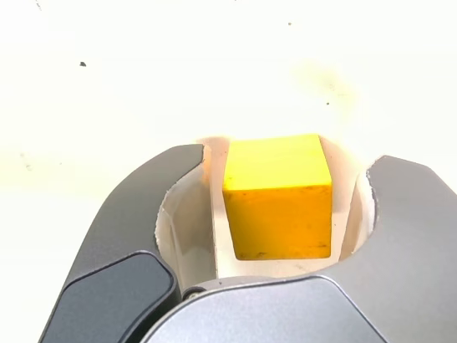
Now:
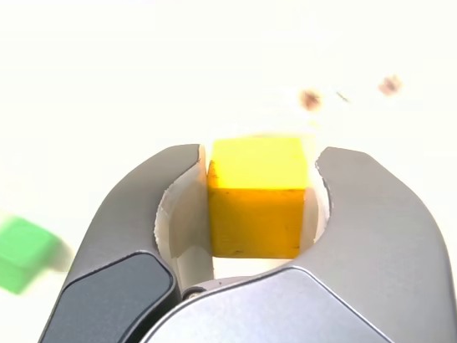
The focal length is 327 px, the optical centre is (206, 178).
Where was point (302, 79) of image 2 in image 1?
out of view
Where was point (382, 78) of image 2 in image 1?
out of view
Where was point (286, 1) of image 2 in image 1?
out of view
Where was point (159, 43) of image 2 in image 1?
out of view
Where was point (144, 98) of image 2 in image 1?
out of view
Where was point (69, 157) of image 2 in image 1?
out of view
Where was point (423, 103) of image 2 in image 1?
out of view
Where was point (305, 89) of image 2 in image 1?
out of view
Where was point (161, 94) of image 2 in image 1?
out of view
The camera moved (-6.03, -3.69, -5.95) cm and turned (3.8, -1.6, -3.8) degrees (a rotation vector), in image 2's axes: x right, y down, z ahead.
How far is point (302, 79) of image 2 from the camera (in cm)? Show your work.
In image 1: out of view, so can't triangulate
Depth ≈ 17.6 cm
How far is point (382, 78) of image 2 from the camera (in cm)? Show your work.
In image 1: out of view, so can't triangulate
Depth ≈ 16.7 cm
